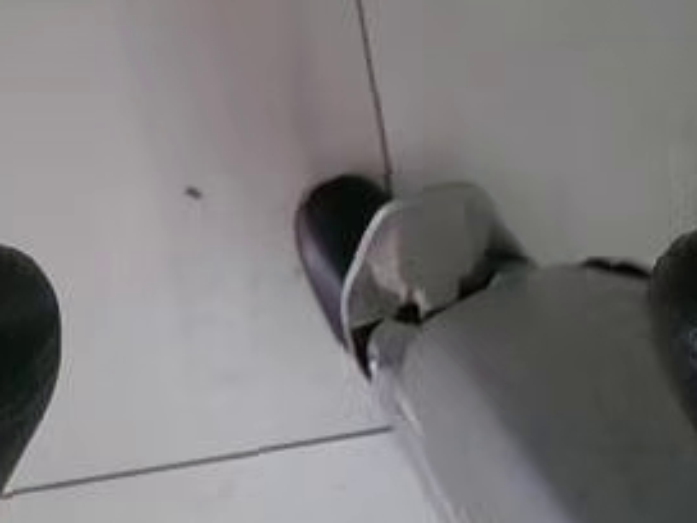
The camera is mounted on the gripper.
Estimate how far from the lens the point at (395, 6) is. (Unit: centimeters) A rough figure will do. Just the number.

63

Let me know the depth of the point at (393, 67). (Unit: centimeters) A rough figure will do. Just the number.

64

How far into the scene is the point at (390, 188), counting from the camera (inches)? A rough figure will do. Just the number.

26

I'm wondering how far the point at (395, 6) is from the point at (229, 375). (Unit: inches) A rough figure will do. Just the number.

10

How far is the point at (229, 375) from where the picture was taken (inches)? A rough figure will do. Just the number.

25

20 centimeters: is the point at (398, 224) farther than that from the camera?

yes

